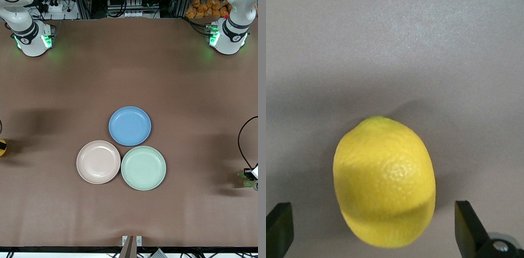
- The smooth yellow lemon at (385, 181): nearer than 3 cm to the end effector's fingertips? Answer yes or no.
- Yes.
